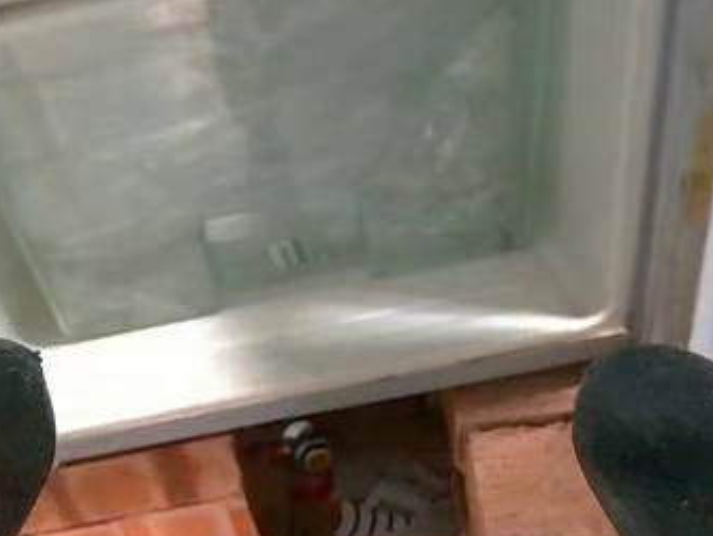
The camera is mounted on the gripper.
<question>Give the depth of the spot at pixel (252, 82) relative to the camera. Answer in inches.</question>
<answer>Approximately 20.4 in</answer>
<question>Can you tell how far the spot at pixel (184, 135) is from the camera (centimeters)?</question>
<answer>Approximately 53.1 cm</answer>
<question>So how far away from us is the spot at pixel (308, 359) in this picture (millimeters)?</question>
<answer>Approximately 559 mm</answer>
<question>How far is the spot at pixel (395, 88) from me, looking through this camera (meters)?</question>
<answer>Approximately 0.537 m</answer>
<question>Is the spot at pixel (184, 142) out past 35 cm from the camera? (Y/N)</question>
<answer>Y</answer>
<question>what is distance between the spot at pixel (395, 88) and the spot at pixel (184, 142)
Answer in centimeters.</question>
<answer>Approximately 13.2 cm</answer>
